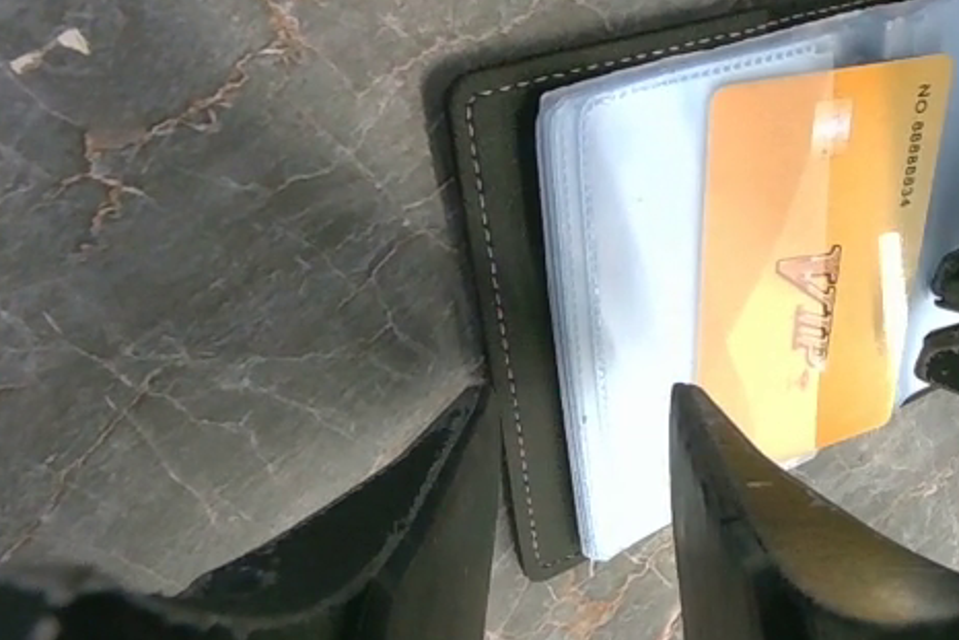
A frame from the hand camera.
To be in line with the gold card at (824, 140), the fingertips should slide 0.044 m to the right.
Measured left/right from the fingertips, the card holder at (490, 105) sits 0.013 m to the left.
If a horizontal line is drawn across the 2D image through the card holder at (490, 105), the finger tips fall below it.
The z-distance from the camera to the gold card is 0.161 m.
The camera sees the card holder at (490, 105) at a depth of 0.135 m.
